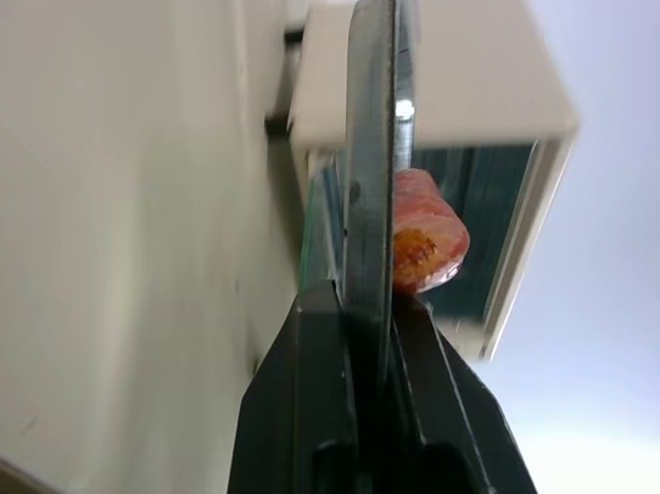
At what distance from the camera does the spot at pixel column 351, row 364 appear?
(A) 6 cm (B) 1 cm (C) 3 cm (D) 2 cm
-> A
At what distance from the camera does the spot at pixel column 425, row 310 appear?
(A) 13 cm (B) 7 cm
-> B
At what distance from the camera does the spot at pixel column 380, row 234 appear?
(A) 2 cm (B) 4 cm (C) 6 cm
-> C
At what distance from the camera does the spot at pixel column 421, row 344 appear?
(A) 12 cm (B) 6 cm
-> B
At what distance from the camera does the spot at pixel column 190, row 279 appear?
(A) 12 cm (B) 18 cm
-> B
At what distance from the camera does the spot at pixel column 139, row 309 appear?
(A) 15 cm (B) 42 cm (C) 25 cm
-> A
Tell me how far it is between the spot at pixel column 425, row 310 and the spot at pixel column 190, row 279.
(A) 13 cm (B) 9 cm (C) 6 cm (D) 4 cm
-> A
